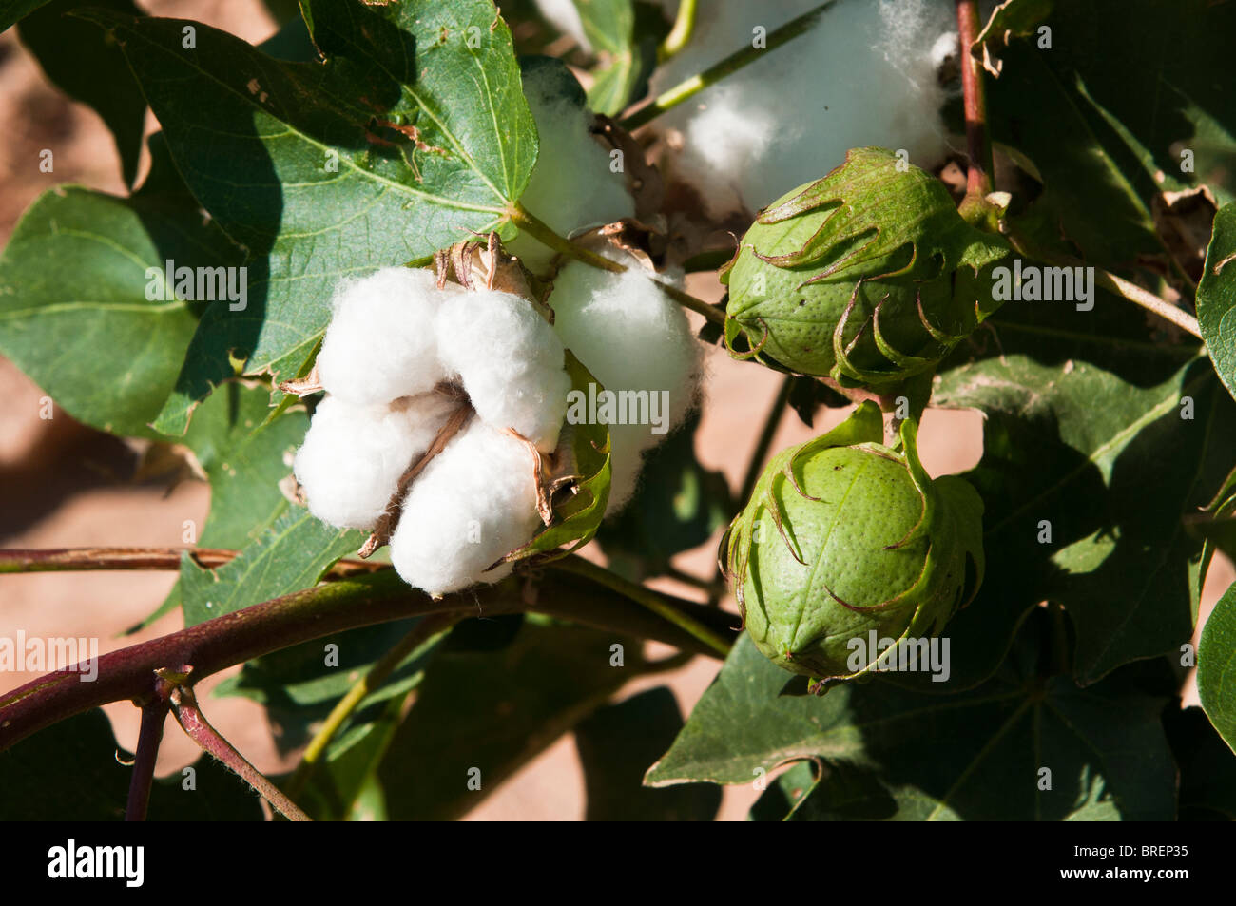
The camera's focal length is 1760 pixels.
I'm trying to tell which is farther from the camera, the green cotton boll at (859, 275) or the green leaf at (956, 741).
The green leaf is further away.

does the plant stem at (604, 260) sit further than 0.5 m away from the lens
no

